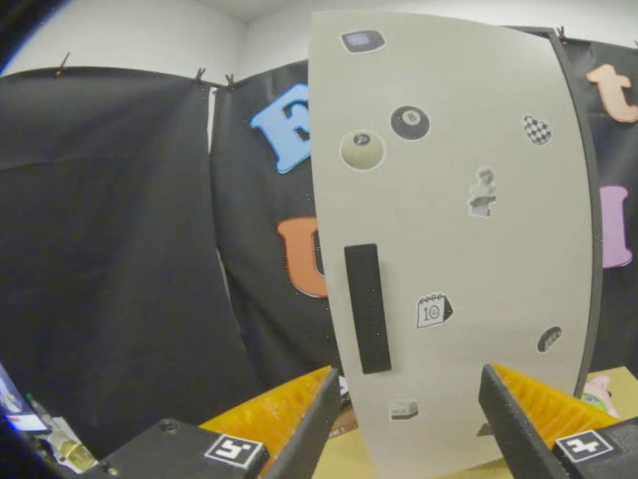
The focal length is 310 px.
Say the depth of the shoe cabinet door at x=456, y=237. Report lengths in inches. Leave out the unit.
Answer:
11.0
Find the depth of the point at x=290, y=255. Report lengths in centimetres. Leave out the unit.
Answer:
106.5
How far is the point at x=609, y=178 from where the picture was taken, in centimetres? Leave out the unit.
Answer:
63.6
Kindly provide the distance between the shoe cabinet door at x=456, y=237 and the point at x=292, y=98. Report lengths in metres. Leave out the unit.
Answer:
0.996
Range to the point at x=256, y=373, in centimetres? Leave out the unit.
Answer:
118.0
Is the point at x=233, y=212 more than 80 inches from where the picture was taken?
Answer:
no
